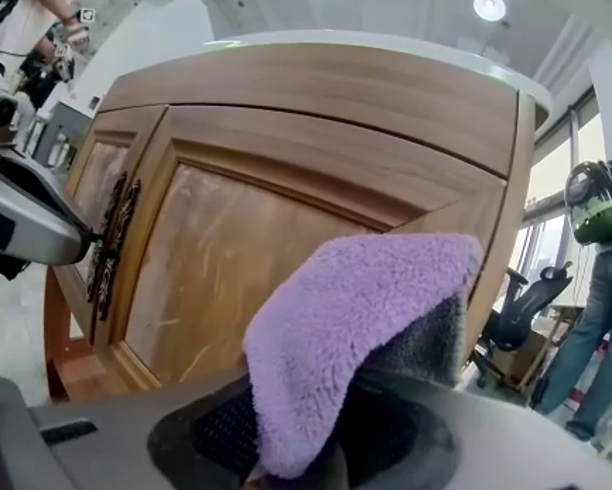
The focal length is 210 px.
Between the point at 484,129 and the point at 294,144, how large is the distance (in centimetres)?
10.8

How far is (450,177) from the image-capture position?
91 mm

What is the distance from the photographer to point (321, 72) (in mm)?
123

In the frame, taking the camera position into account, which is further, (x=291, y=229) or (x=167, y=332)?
(x=167, y=332)

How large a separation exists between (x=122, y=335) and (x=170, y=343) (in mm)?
77

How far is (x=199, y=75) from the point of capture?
0.16 meters

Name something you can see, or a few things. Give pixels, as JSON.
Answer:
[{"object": "purple cloth", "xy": [355, 319]}]

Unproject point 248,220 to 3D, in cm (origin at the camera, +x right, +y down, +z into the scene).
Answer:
(-3.6, -1.5, 12.9)

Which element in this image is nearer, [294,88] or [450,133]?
[450,133]

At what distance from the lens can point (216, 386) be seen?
0.06 meters

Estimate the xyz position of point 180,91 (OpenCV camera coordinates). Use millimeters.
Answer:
(-124, -154, 168)

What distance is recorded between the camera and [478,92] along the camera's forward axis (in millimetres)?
91

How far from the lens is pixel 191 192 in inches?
5.82

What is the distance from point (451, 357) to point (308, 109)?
157 millimetres

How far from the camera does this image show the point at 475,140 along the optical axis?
0.293ft

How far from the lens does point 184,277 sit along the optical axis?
0.459 ft

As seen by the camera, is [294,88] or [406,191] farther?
[294,88]

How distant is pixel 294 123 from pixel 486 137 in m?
0.11
